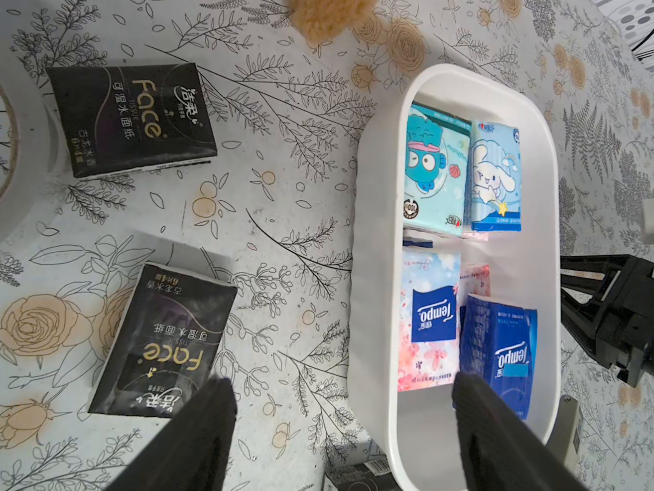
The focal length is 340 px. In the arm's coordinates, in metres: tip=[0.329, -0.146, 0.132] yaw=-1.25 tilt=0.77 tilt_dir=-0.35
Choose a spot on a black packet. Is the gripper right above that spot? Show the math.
Black packet: at (164, 350)
Where the gripper would land: (230, 311)
Gap right in the picture ≈ -0.037 m
Gap up in the picture ≈ -0.009 m
Picture right, in the arm's axes = (cos(yaw), sin(yaw)) = (cos(-1.25), sin(-1.25)) = (0.315, -0.949)
Picture up, in the arm's axes = (-sin(yaw), cos(yaw)) = (0.949, 0.315)
Move = gap right × picture right + gap up × picture up = -0.037 × (0.315, -0.949) + (-0.009) × (0.949, 0.315) = (-0.020, 0.032) m
Target = tip + move = (0.329, -0.146) + (-0.020, 0.032) = (0.309, -0.114) m
Length of the move = √((-0.020)² + 0.032²) = 0.038 m
Lined up (within 0.02 m)? 0.038 ≥ 0.02, so no
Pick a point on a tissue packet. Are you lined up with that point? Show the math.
Tissue packet: at (492, 206)
Where the gripper would land: (230, 311)
Gap right in the picture ≈ 0.157 m
Gap up in the picture ≈ 0.060 m
Picture right, in the arm's axes = (cos(yaw), sin(yaw)) = (cos(-1.25), sin(-1.25)) = (0.315, -0.949)
Picture up, in the arm's axes = (-sin(yaw), cos(yaw)) = (0.949, 0.315)
Move = gap right × picture right + gap up × picture up = 0.157 × (0.315, -0.949) + 0.060 × (0.949, 0.315) = (0.106, -0.130) m
Target = tip + move = (0.329, -0.146) + (0.106, -0.130) = (0.435, -0.276) m
Length of the move = √(0.106² + (-0.130)²) = 0.168 m
Lined up (within 0.02 m)? 0.168 ≥ 0.02, so no
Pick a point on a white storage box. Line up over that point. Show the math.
White storage box: at (423, 441)
Where the gripper would land: (230, 311)
Gap right in the picture ≈ 0.114 m
Gap up in the picture ≈ -0.082 m
Picture right, in the arm's axes = (cos(yaw), sin(yaw)) = (cos(-1.25), sin(-1.25)) = (0.315, -0.949)
Picture up, in the arm's axes = (-sin(yaw), cos(yaw)) = (0.949, 0.315)
Move = gap right × picture right + gap up × picture up = 0.114 × (0.315, -0.949) + (-0.082) × (0.949, 0.315) = (-0.042, -0.134) m
Target = tip + move = (0.329, -0.146) + (-0.042, -0.134) = (0.287, -0.280) m
Length of the move = √((-0.042)² + (-0.134)²) = 0.140 m
Lined up already (within 0.02 m)? 0.140 ≥ 0.02, so no
